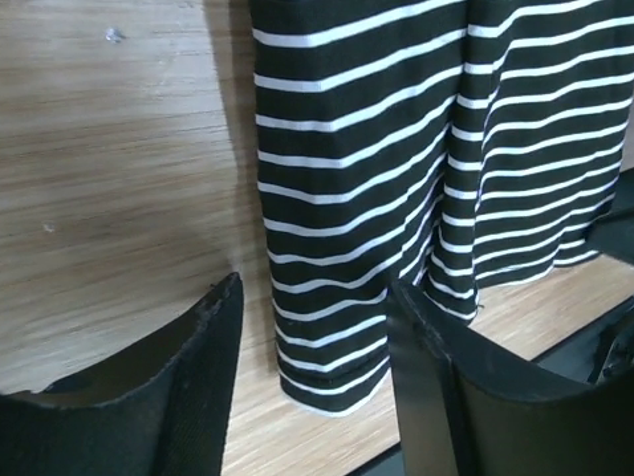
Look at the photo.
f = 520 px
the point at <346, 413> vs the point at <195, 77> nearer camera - The point at <195, 77>.
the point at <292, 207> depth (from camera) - 5.1 in.
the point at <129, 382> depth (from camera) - 3.0 in.
